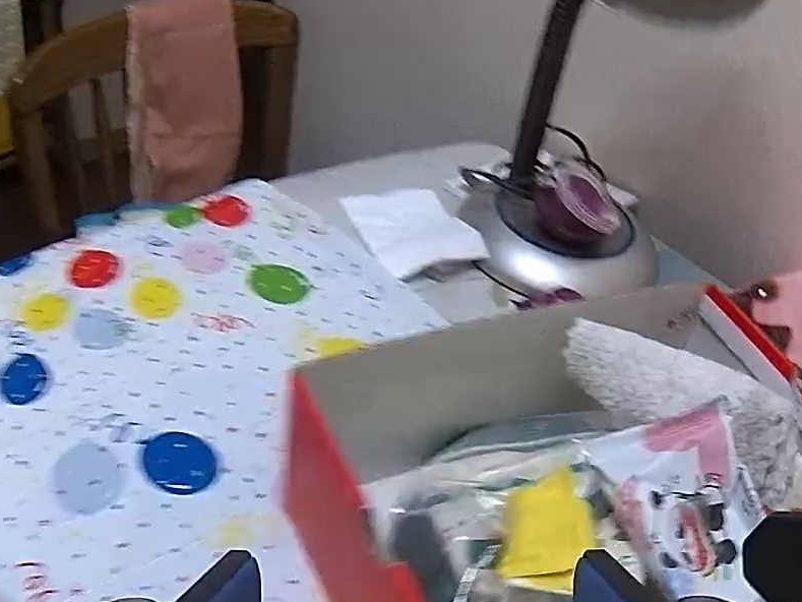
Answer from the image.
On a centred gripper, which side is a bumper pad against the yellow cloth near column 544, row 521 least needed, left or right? left
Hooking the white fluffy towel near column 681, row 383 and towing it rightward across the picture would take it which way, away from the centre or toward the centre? away from the centre
